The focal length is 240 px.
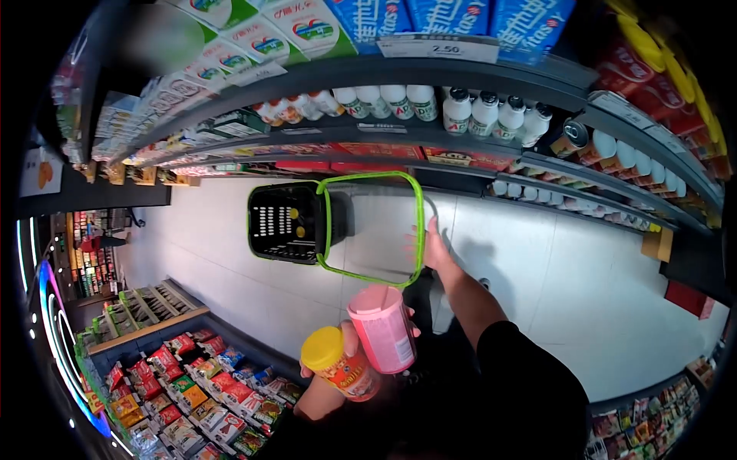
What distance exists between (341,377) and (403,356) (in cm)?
8.0

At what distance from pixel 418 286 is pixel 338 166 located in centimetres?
60.6

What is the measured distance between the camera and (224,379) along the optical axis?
1.20m

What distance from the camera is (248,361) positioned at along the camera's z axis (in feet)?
4.72

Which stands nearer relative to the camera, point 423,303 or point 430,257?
point 430,257

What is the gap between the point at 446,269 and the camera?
0.57 m

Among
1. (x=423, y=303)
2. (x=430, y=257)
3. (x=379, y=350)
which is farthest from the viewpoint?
(x=423, y=303)

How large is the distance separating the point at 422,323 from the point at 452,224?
0.61 metres

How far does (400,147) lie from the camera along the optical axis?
2.049ft

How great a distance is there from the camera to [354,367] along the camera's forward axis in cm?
25.5

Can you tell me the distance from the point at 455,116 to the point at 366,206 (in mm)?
972

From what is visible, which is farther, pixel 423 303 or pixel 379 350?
pixel 423 303

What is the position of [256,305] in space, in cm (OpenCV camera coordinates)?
(-93.1, 53.6, 155.4)

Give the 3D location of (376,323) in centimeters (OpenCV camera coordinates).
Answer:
(-0.3, 9.6, 24.3)

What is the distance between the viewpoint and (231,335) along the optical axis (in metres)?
1.66

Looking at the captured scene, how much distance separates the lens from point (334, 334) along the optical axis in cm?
26.6

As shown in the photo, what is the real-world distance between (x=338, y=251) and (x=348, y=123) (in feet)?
3.12

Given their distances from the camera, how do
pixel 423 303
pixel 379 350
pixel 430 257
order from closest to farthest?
pixel 379 350 < pixel 430 257 < pixel 423 303

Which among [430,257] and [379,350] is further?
[430,257]

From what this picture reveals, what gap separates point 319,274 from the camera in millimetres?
1417

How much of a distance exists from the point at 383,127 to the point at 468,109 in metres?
0.18

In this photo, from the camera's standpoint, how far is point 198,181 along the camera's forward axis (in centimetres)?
169.7

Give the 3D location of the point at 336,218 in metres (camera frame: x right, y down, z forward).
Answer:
(-0.219, -0.081, 1.204)
